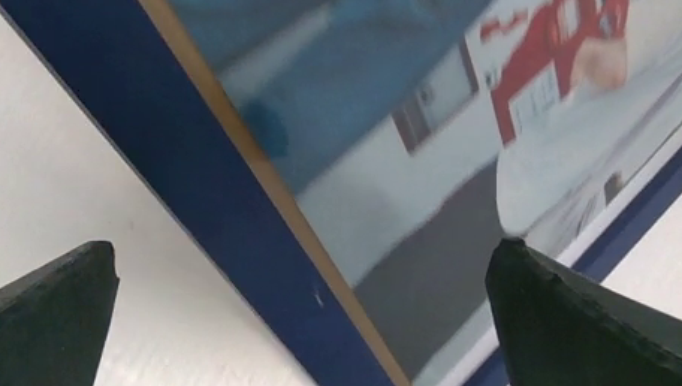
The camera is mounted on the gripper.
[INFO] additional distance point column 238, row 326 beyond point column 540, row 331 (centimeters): 16.5
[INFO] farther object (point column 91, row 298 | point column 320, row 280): point column 320, row 280
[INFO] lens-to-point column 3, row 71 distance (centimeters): 26.3
